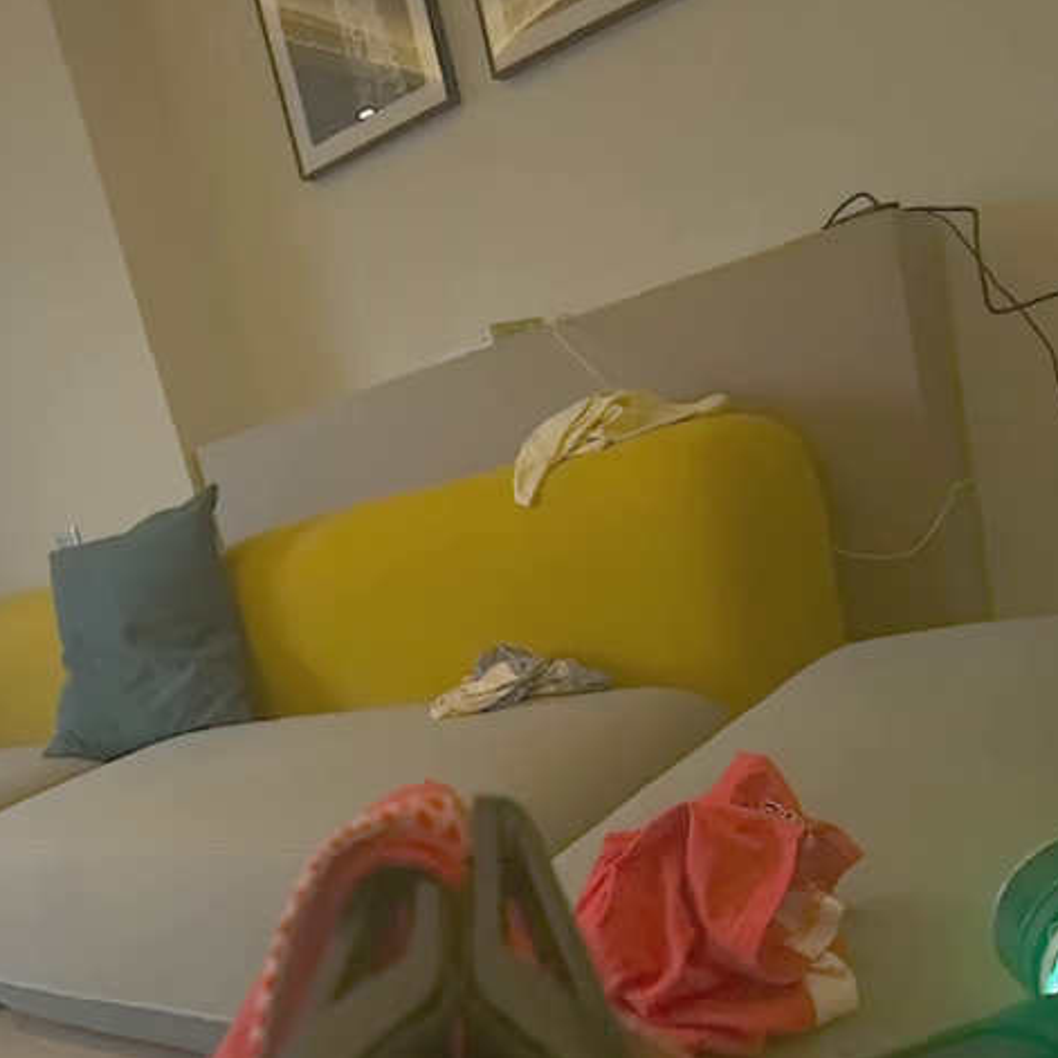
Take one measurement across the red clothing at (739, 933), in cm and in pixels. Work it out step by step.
Actual size ~ 12.6 cm
Edge pixels: (665, 812), (800, 1032)
Apparent size = sqrt((800 - 665)**2 + (1032 - 812)**2) = 258 px
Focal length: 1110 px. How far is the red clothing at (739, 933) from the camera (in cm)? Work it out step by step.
Distance = focal length * actual size / apparent size = 1110 * 12.6 / 258 = 54.2 cm
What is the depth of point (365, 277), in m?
2.32
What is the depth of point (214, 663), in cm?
189.1
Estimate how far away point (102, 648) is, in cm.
198.2
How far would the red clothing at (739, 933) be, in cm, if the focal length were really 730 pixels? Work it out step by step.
Distance = focal length * actual size / apparent size = 730 * 12.6 / 258 = 35.7 cm
